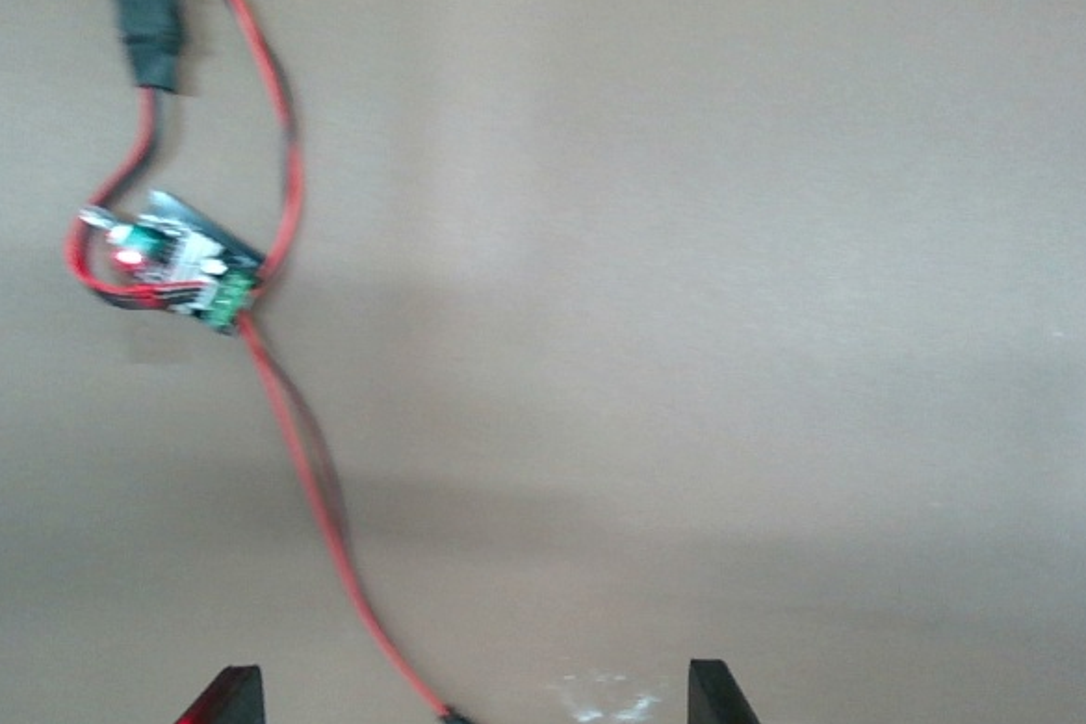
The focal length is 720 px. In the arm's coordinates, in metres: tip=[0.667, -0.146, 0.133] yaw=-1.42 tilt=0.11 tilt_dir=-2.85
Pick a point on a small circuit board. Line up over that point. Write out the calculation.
Small circuit board: pixel (171, 245)
Where the gripper would land: (495, 492)
Offset right in the picture: about -0.120 m
Offset up in the picture: about 0.103 m
Picture right, in the arm's axes = (cos(yaw), sin(yaw)) = (cos(-1.42), sin(-1.42)) = (0.150, -0.989)
Picture up, in the arm's axes = (-sin(yaw), cos(yaw)) = (0.989, 0.150)
Move = offset right * picture right + offset up * picture up = -0.120 * (0.150, -0.989) + 0.103 * (0.989, 0.150) = (0.084, 0.134) m
New position = tip + move = (0.667, -0.146) + (0.084, 0.134) = (0.751, -0.012) m
Distance to move = sqrt(0.084^2 + 0.134^2) = 0.158 m
Already lined up (within 0.02 m)? 0.158 >= 0.02, so no
